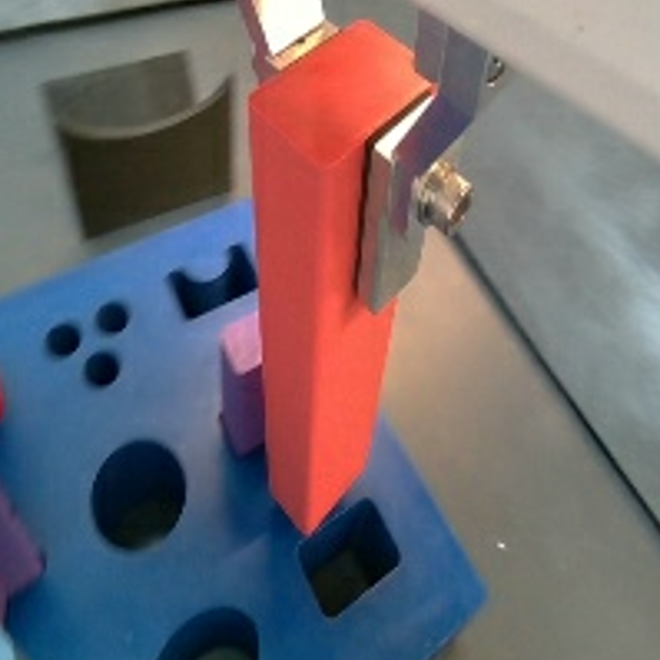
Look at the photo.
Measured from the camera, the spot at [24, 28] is 48 centimeters away.
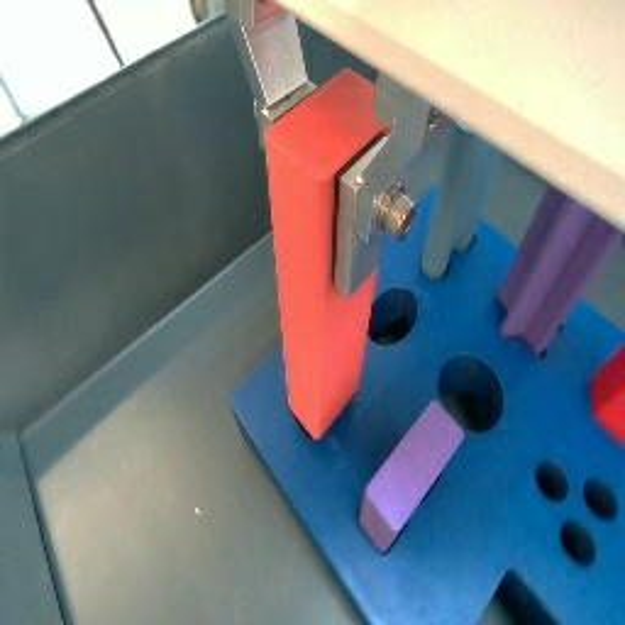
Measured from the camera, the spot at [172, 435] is 30 centimeters away.
